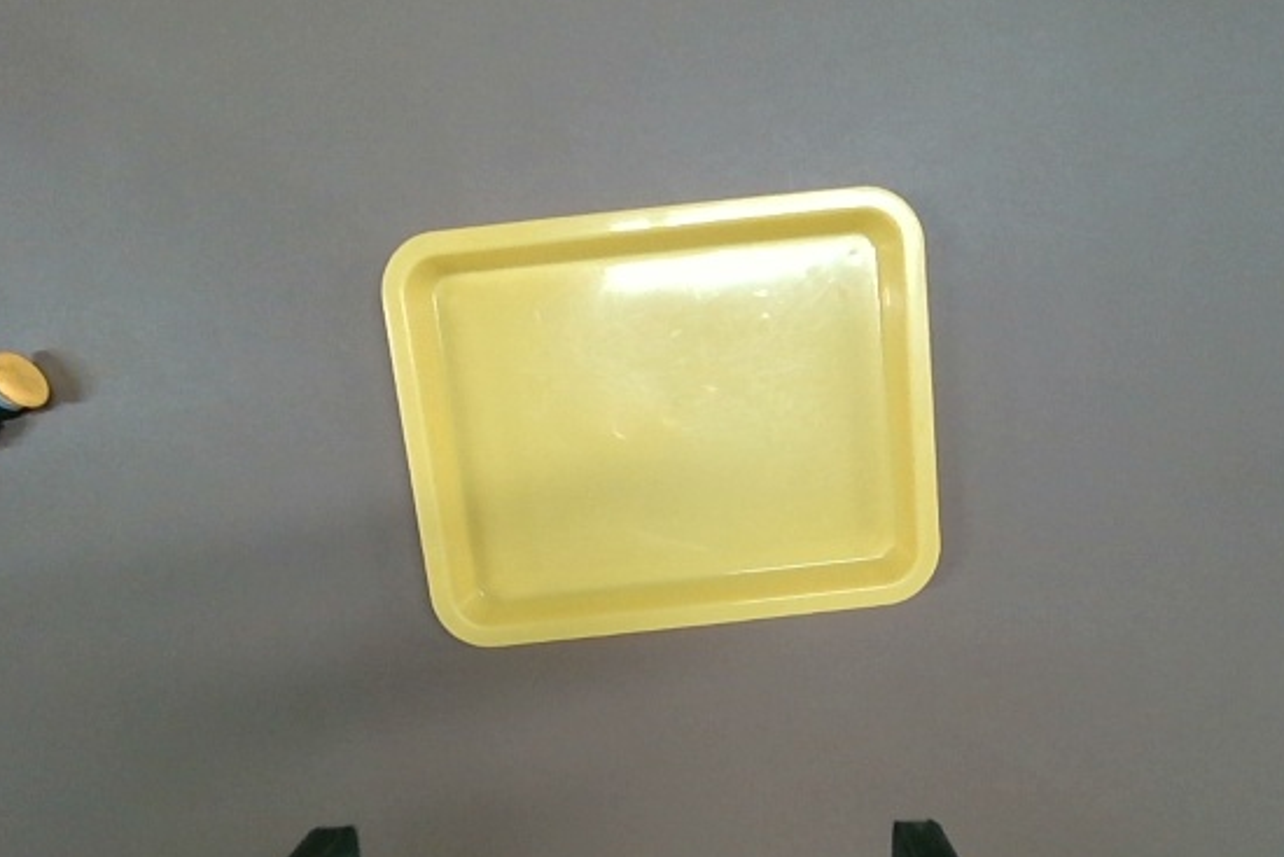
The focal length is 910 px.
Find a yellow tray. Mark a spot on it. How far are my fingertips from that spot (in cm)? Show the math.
Where the fingertips would meet: pixel (627, 839), depth ≈ 16.4 cm
Yellow tray: pixel (668, 402), depth ≈ 59.2 cm
Ahead = object depth - fingertip depth = 59.2 - 16.4 = 42.8 cm
Right of the fingertips ≈ -0.1 cm
Down from the fingertips ≈ -13.0 cm
Distance = sqrt(ahead^2 + right^2 + down^2) = sqrt(42.8^2 + (-0.1)^2 + (-13.0)^2) = 44.7 cm
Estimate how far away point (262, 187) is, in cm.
56.2
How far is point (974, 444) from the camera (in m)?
0.597
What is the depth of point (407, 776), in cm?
63.6
